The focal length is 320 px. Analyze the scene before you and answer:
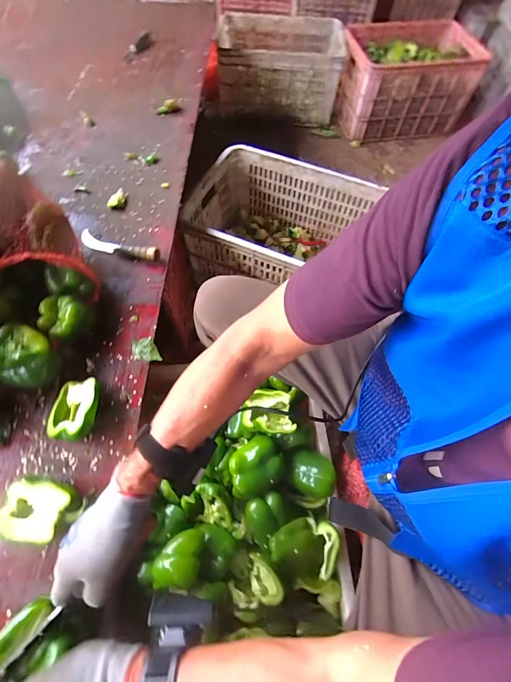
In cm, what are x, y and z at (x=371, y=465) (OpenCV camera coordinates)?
(11.7, 12.5, 32.7)

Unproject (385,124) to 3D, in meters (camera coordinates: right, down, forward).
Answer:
(0.529, -0.878, 1.313)

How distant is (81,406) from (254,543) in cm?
33.4

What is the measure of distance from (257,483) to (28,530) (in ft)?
1.00

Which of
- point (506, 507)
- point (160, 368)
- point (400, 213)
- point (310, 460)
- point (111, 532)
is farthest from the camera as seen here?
point (160, 368)

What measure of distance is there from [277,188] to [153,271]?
20.93 inches

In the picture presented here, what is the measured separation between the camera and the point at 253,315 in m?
0.34

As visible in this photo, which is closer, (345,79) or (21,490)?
(21,490)

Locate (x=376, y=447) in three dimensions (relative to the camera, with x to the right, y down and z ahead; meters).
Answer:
(0.121, 0.107, 0.326)

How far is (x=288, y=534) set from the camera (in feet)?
1.57

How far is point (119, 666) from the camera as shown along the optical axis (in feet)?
1.01

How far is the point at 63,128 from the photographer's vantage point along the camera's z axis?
83.9 centimetres

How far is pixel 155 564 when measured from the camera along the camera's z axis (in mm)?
449

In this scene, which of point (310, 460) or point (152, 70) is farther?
point (152, 70)

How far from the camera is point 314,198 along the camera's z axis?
0.95 metres

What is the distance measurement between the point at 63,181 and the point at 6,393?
1.776ft

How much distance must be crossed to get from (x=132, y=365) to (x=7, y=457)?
0.22m

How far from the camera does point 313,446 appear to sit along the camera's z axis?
0.56 metres

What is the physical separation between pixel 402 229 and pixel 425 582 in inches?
15.99

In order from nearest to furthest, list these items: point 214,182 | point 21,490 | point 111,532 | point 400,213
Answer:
point 400,213 → point 111,532 → point 21,490 → point 214,182

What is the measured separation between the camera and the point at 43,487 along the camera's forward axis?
430 mm

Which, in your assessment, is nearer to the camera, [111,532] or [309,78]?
[111,532]

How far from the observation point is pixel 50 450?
48.9 cm
